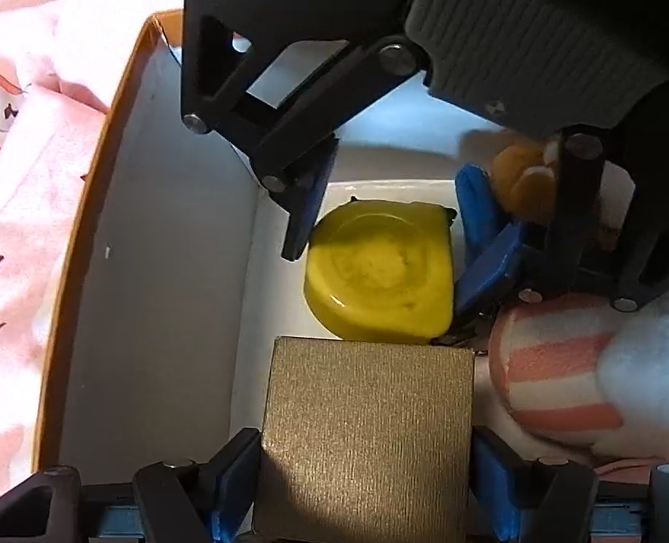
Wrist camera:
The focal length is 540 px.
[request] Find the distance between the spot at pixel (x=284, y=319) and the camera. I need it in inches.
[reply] 8.4 in
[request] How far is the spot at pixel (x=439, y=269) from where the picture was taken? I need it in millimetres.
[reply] 167 mm
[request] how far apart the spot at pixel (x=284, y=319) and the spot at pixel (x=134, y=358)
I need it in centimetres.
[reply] 7.8 cm
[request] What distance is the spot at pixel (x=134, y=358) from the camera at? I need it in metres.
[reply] 0.146 m
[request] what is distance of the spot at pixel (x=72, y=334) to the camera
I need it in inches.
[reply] 4.7 in
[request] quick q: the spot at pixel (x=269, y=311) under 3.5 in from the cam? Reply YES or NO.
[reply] NO
